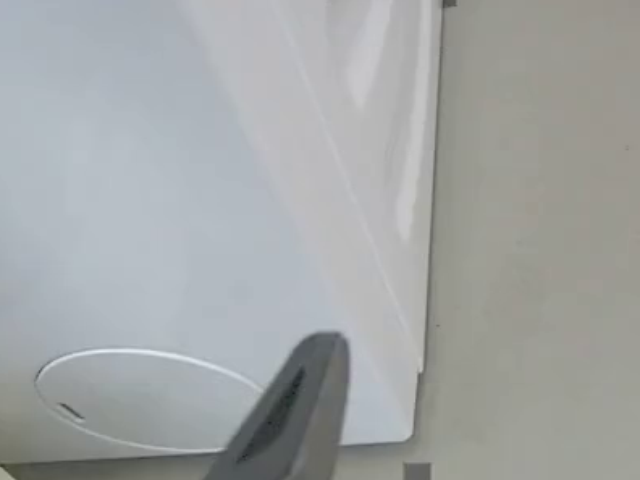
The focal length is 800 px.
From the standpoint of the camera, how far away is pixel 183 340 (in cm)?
35.0

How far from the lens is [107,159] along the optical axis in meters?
0.269

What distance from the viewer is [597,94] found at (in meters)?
0.576

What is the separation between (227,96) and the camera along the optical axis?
24.2 centimetres

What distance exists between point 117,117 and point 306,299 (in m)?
0.102

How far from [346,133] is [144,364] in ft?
0.449

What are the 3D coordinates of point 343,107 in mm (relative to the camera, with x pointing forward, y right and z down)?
(351, 11, -57)

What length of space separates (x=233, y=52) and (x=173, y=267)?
9.9 centimetres

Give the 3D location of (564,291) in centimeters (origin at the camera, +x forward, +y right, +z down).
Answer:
(48.1, 15.2, 3.1)

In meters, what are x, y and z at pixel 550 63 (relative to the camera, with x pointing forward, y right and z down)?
(0.610, 0.178, -0.139)

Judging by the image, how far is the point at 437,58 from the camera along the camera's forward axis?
0.647 m

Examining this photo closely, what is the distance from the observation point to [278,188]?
0.271 m

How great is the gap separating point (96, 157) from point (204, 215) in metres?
0.038

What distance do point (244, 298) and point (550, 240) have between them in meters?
0.260

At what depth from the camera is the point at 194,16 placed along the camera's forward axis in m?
0.224

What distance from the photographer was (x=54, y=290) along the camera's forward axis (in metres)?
0.332

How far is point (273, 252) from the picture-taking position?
0.296 metres

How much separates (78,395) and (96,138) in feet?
0.593
